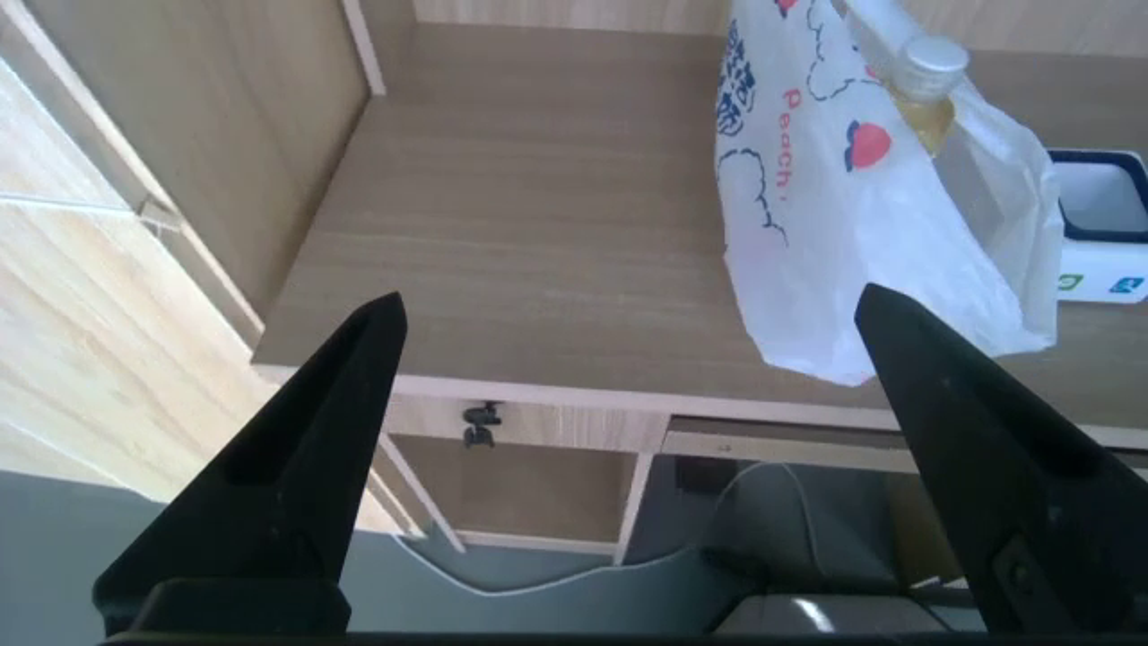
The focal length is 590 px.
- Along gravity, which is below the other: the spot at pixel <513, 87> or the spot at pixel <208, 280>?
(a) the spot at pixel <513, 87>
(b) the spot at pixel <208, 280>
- (a) the spot at pixel <513, 87>
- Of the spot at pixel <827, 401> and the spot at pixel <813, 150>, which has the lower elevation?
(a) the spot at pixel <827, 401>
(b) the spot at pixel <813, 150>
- (a) the spot at pixel <827, 401>
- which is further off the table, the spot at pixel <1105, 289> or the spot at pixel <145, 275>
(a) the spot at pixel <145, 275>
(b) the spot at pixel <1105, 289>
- (a) the spot at pixel <145, 275>
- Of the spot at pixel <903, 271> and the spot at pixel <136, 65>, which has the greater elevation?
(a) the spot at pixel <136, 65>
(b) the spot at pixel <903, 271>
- (a) the spot at pixel <136, 65>
